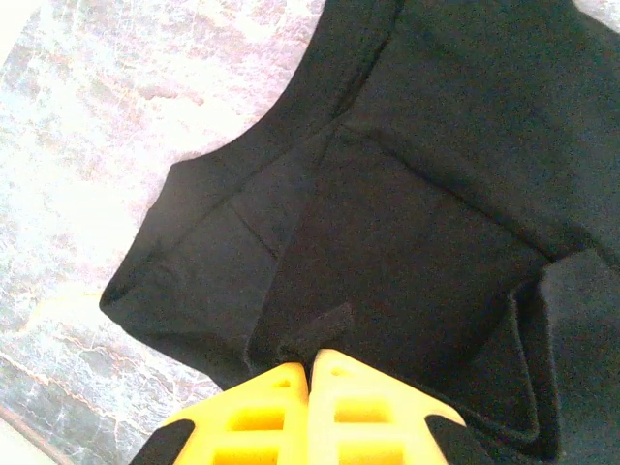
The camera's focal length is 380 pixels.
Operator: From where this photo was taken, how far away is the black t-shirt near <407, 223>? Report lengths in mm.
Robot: Depth: 192 mm.
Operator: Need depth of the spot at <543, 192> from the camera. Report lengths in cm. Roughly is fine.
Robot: I'd say 18 cm.
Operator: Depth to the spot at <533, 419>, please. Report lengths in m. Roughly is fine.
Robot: Around 0.15 m.
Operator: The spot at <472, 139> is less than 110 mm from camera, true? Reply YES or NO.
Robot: NO
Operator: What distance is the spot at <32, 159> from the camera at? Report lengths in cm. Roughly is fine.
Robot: 22 cm, roughly.
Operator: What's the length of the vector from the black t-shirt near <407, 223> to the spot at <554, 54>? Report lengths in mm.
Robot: My estimate is 107 mm.
